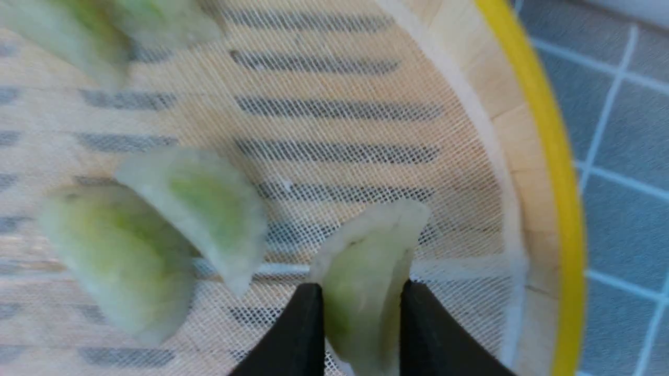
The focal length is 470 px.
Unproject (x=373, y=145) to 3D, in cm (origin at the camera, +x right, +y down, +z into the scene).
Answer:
(1.3, -1.5, 15.4)

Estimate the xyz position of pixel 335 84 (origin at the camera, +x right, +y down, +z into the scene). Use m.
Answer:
(0.000, -0.035, 0.153)

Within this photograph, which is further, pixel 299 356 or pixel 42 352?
pixel 42 352

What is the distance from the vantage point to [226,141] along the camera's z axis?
15.1cm

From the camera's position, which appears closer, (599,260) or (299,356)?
(299,356)

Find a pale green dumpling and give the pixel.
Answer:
(366, 271)

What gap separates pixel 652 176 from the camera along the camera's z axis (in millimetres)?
181

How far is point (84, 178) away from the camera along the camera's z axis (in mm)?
147

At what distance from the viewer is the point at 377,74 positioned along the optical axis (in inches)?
6.05

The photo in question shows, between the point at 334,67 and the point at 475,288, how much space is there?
0.085 meters

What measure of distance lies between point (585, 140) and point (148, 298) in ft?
0.536

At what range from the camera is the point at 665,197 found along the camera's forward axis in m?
0.181

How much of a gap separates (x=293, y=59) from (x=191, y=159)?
1.80 inches

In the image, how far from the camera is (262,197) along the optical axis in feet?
0.497

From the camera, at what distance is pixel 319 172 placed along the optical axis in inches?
6.02

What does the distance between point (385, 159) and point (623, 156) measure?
0.097 metres

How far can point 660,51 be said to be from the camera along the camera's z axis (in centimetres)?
18.1
